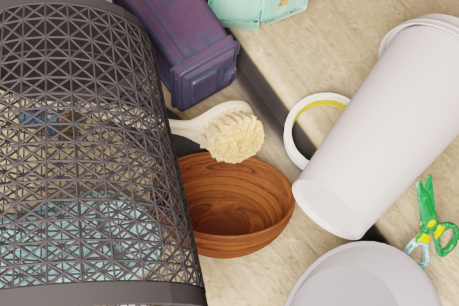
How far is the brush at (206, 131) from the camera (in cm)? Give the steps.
Edge pixels: (21, 121), (261, 121)
Physical size across the view ≈ 25.4 cm
Size in the image = 261 − 21 = 240 px
Focal length ≈ 590 px
Distance = focal length × physical size ÷ size in the image = 590 × 25.4 ÷ 240 = 62.4 cm
